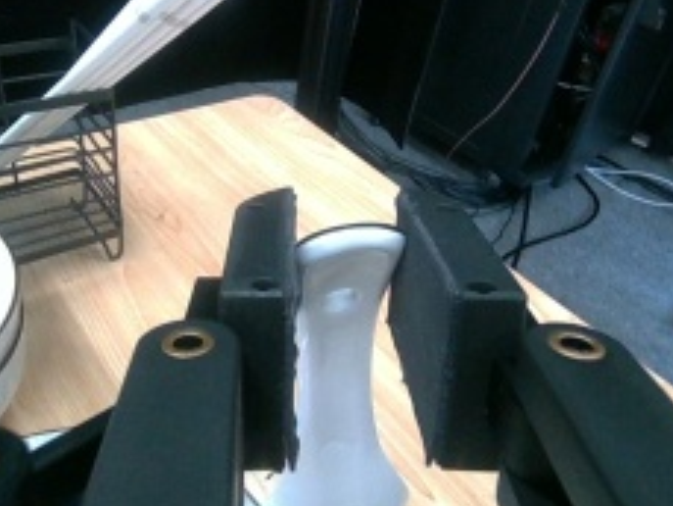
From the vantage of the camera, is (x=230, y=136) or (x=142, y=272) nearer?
(x=142, y=272)

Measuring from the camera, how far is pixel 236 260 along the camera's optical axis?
84mm

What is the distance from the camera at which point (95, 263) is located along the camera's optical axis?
0.42 metres

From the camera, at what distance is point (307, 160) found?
1.851 ft

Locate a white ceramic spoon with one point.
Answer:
(336,425)

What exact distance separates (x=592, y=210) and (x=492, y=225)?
319 millimetres

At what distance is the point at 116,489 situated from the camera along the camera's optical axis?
0.05 m

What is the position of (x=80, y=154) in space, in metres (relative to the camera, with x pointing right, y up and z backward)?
(-0.176, 0.068, -0.424)

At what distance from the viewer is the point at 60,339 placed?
14.36 inches

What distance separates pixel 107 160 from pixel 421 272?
0.42 metres

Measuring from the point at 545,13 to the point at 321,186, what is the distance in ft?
3.44

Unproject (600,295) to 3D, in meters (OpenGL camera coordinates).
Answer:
(0.581, -0.092, -1.474)

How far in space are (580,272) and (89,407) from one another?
1377 millimetres

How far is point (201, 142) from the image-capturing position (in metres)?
0.56

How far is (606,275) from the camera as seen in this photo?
60.48 inches

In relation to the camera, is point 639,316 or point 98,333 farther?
point 639,316

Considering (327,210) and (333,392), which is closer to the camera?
(333,392)

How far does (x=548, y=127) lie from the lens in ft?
5.21
